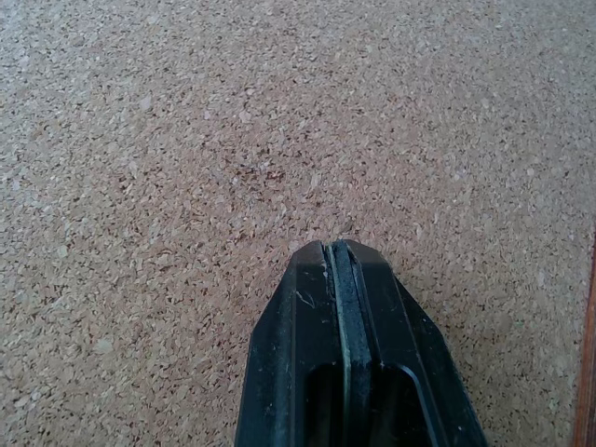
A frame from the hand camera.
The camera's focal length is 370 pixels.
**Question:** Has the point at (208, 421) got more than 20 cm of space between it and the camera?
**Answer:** no

